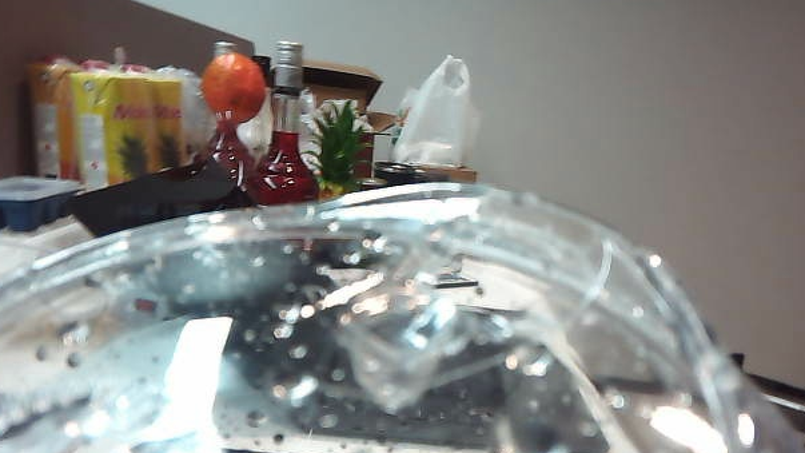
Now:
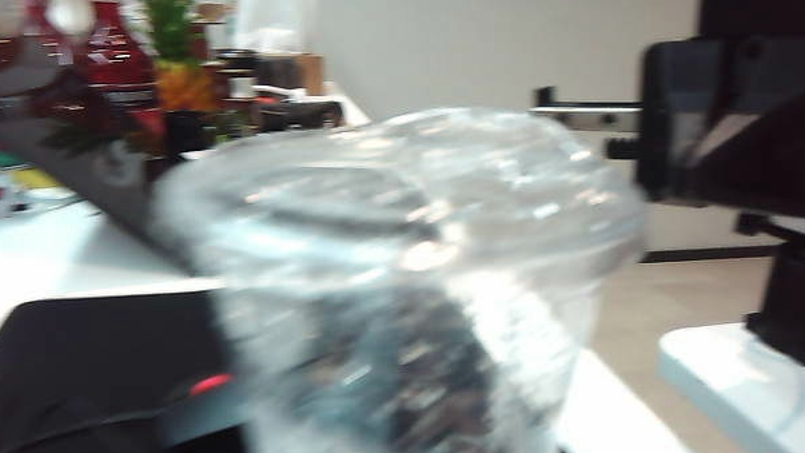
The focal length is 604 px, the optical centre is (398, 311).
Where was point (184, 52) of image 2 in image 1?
[346, 176]
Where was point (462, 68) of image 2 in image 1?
[617, 191]
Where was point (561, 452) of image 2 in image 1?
out of view
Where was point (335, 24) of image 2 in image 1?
[494, 140]
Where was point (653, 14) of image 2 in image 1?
out of view
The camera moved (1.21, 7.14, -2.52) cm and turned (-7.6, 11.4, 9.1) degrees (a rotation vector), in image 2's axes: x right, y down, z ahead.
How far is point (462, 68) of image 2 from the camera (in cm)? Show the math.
Match in image 1: (617, 191)
Lens distortion: small
With the camera's turn undone = (617, 191) rotated by (7.6, -11.4, -9.1) degrees = (467, 89)
Parallax in y = 89 − 68 = 21 px
Pixels from centre = 89 − 311 = -222 px
Depth = (focal length × move down − pixels from centre × move ahead) ÷ parallax = (604 × 7.14 − (-222) × (-2.52)) ÷ 21 = (4312.56 − 559.44) ÷ 21 = 3753.12 ÷ 21 = 178.7 cm
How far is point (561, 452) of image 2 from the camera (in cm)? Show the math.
Match in image 1: out of view, so can't triangulate
Estimated depth ≈ 28.3 cm
